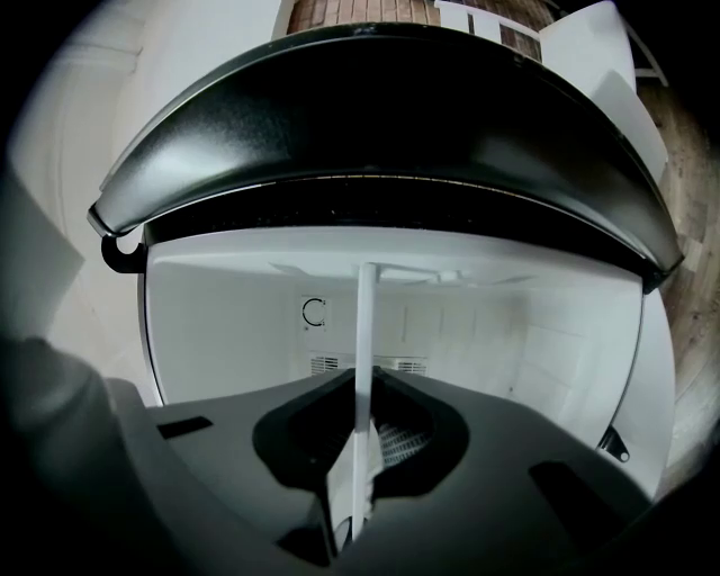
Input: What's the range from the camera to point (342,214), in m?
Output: 0.058 m
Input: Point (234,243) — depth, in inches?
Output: 2.4 in
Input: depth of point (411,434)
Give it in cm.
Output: 6.2 cm
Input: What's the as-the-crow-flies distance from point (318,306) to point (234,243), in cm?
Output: 21.5 cm
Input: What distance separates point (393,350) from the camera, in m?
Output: 0.265 m
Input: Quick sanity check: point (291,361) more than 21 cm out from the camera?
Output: yes
